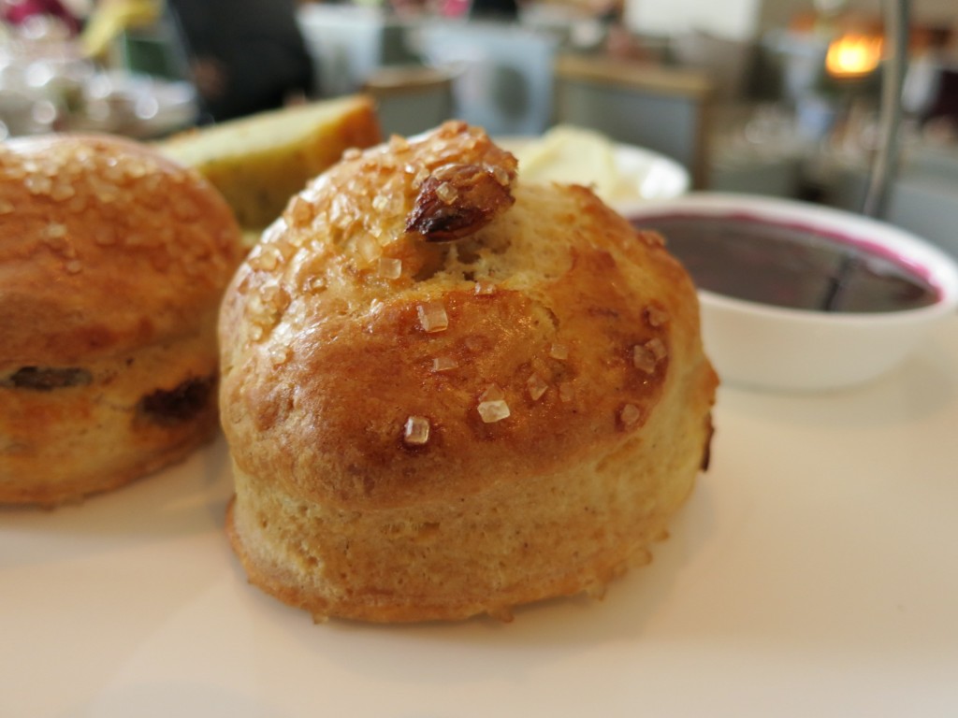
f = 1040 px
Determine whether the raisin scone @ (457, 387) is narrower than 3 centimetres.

no

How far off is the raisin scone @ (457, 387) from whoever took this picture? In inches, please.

Close to 4.8 inches.

